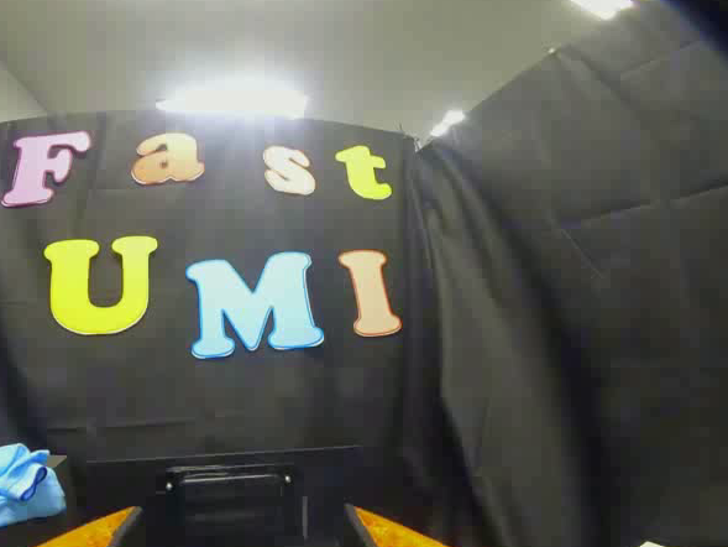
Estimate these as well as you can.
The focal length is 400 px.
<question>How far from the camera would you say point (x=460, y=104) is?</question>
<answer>9.7 feet</answer>
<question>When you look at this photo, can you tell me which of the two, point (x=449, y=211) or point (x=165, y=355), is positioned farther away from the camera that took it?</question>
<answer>point (x=449, y=211)</answer>
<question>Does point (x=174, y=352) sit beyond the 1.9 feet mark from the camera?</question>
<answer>yes</answer>
